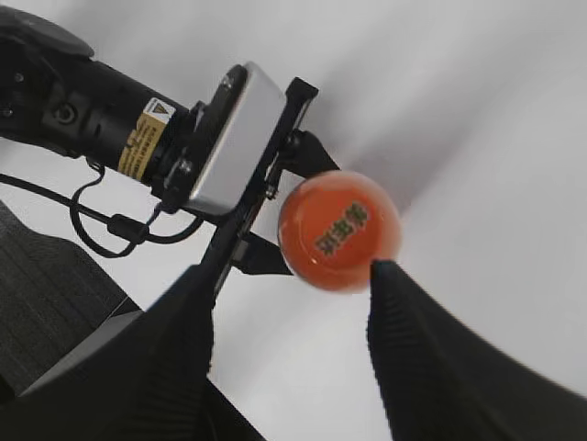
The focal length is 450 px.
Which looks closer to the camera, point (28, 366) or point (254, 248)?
point (254, 248)

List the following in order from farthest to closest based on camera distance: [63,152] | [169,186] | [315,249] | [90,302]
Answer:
1. [90,302]
2. [63,152]
3. [169,186]
4. [315,249]

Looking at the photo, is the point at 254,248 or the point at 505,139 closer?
the point at 254,248

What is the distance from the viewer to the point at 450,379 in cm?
6.9

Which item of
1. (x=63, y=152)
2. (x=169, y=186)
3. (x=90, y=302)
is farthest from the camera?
(x=90, y=302)

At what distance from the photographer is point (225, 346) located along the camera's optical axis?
406mm

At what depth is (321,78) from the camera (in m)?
0.408

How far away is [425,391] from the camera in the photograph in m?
0.077

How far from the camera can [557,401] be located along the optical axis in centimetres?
6.3

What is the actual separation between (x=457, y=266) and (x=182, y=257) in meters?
0.243

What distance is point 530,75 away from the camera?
1.262ft

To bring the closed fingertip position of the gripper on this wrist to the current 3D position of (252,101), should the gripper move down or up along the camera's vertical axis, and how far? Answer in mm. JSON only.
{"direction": "up", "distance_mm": 73}

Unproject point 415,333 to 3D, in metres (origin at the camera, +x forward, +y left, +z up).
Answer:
(0.085, -0.022, -0.024)

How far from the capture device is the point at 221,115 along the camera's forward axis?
0.689 feet

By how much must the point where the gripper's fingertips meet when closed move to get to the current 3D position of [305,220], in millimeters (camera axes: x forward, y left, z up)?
(45, -5, 19)

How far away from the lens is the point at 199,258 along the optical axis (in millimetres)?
411

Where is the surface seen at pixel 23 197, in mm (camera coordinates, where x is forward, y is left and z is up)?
(435, 261, 6)

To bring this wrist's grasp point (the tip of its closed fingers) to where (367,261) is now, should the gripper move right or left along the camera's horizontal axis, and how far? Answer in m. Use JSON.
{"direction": "right", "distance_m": 0.027}

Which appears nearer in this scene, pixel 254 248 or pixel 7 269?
pixel 254 248

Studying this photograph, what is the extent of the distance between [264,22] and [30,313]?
1162mm

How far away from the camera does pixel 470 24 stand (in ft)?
1.292

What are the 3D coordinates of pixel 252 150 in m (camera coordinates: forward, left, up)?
(0.215, 0.020, 0.025)

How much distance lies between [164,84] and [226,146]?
0.253 m

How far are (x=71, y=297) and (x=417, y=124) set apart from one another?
3.711 feet

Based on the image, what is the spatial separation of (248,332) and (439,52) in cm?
29.9

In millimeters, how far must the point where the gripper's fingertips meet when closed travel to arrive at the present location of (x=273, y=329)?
294

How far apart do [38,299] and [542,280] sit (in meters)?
1.257
